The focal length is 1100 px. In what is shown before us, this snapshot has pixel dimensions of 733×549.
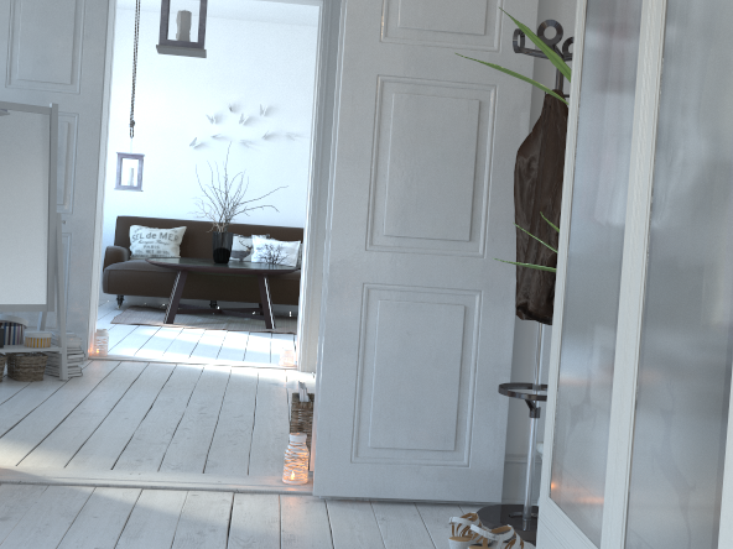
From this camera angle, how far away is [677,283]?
3826mm

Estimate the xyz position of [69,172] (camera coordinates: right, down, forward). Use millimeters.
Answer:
(-1771, -612, 6639)

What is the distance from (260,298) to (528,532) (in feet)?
21.6

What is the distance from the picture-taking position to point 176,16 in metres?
5.10

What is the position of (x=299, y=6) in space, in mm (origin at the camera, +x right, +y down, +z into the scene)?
(-599, -2388, 9764)

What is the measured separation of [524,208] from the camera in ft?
11.6

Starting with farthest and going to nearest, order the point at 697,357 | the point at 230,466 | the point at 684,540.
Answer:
the point at 230,466
the point at 697,357
the point at 684,540

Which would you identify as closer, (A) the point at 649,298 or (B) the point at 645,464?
(B) the point at 645,464

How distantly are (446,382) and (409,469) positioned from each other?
33 centimetres

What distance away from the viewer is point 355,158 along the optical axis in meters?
3.77

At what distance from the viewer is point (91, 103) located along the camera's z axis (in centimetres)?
663

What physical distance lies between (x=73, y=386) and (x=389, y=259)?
2.67 metres

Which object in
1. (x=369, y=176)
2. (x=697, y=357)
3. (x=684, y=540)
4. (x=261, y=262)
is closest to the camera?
(x=684, y=540)

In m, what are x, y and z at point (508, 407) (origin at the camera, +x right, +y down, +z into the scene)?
(0.50, 0.47, 3.87)

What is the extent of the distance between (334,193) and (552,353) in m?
1.64

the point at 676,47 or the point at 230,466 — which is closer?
the point at 676,47

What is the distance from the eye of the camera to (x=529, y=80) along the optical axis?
2.73 meters

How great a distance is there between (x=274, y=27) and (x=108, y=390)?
19.0 feet

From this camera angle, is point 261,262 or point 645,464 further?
point 261,262

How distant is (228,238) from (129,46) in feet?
8.09

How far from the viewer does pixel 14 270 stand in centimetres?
592

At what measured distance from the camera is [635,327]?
69.6 inches

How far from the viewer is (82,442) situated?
4540 millimetres
